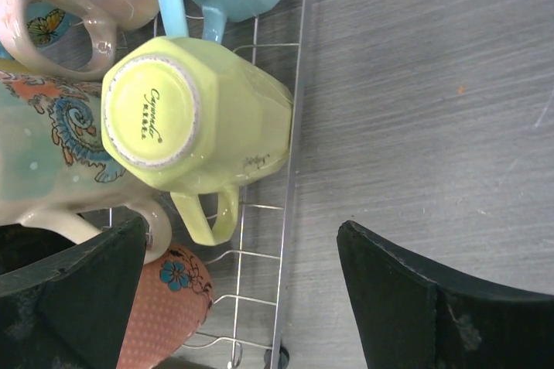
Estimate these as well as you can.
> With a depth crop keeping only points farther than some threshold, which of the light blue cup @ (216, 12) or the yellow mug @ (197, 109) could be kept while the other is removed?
The light blue cup.
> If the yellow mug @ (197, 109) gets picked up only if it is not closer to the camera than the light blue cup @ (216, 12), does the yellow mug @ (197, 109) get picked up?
No.
